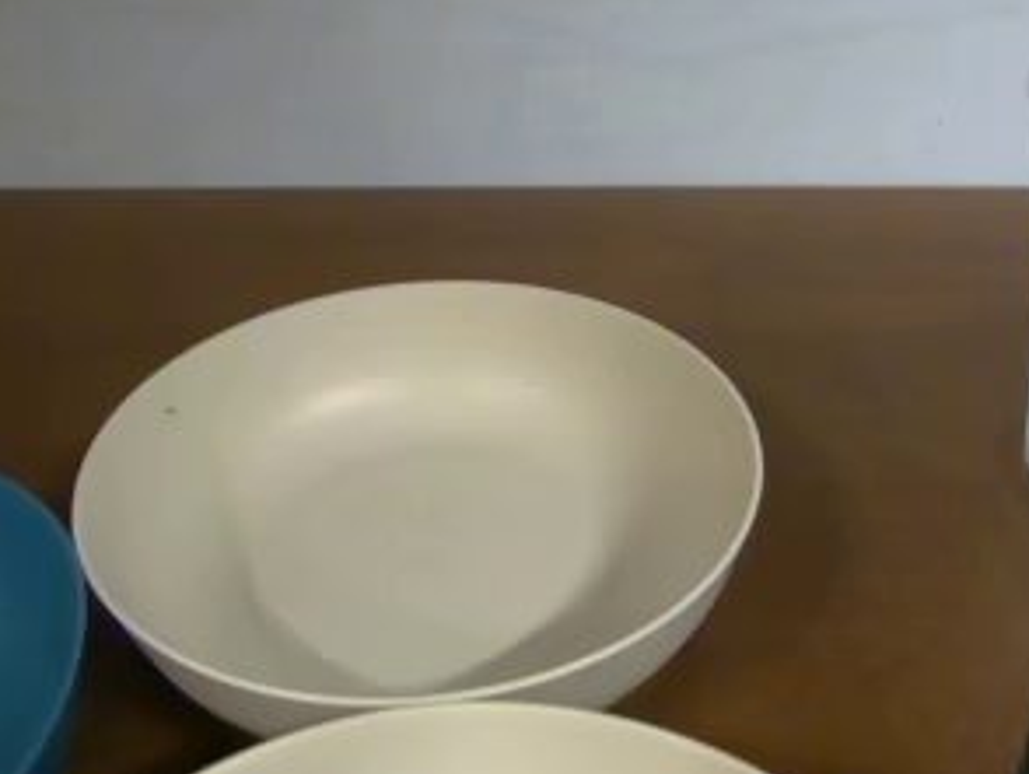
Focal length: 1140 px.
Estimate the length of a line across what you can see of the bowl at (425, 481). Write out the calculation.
Physical span: about 19.2 cm
Opposite edges: (75, 531), (762, 473)
Span in the image = sqrt((762 - 75)^2 + (531 - 473)^2) = 689 px
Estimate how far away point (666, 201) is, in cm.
60.5
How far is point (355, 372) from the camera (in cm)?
42.4
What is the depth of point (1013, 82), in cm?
57.5
